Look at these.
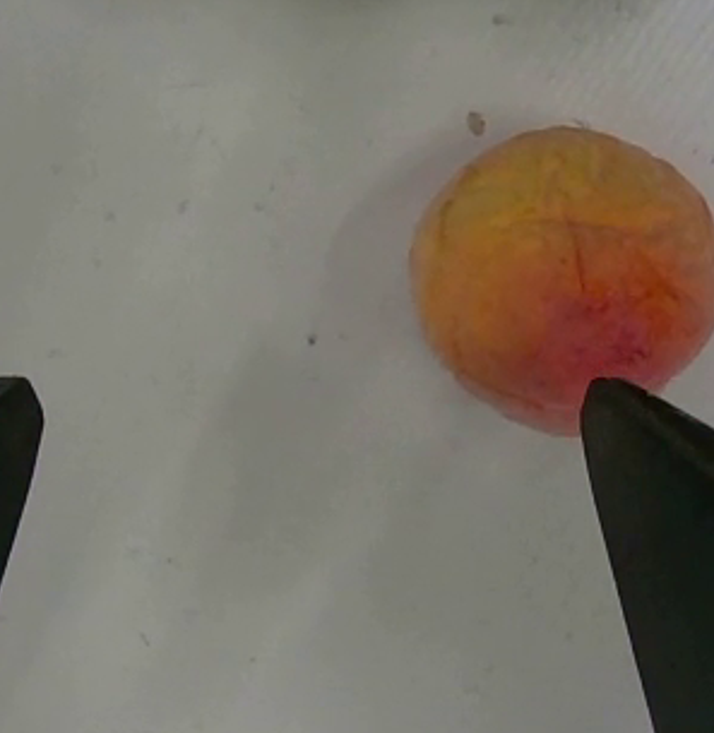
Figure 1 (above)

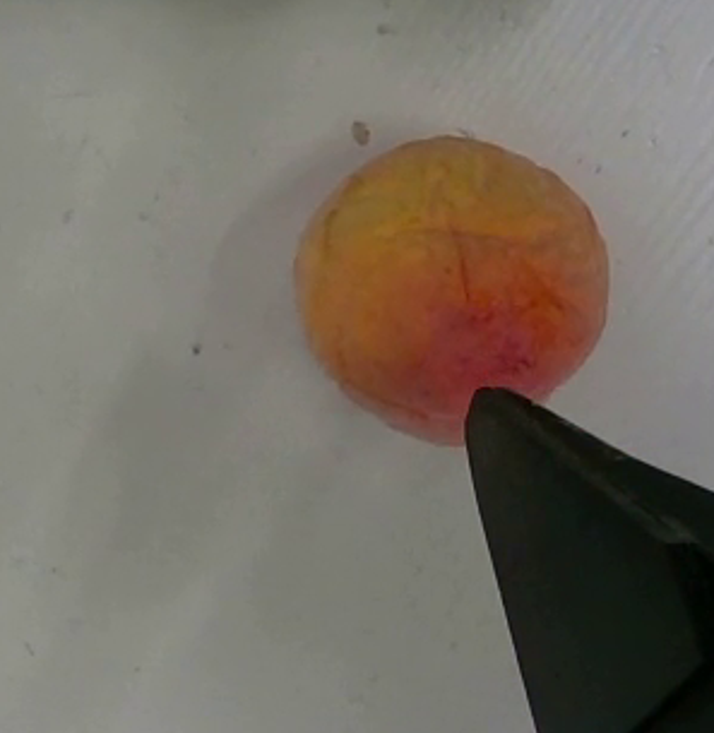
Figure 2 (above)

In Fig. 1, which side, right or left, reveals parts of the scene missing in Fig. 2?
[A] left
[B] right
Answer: A
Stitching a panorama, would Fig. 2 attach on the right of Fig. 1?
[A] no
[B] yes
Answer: B
